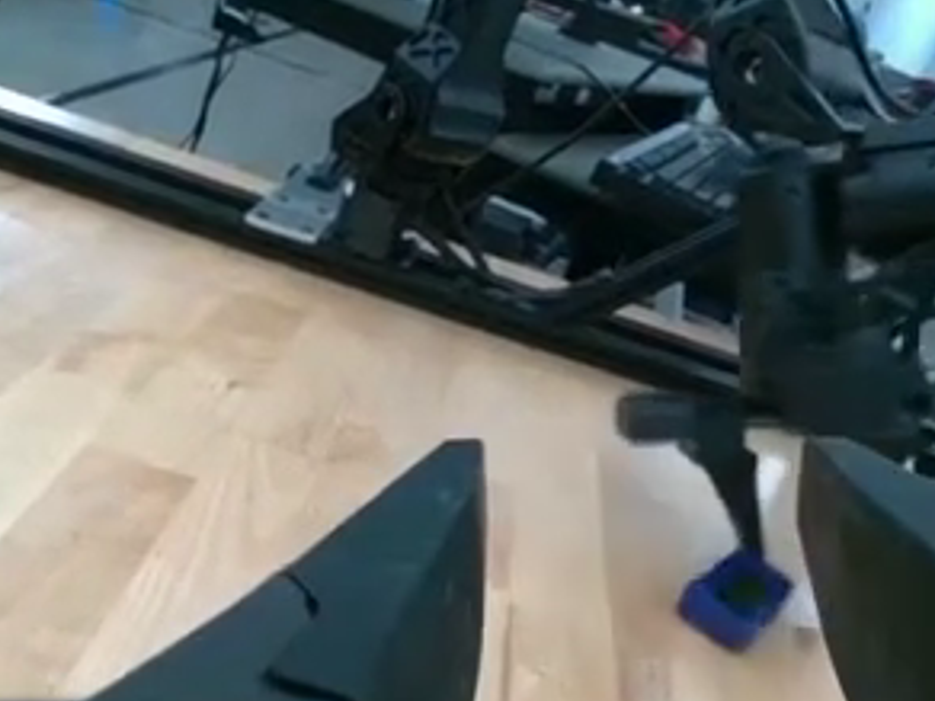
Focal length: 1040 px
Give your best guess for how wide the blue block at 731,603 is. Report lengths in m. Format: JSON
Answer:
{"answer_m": 0.037}
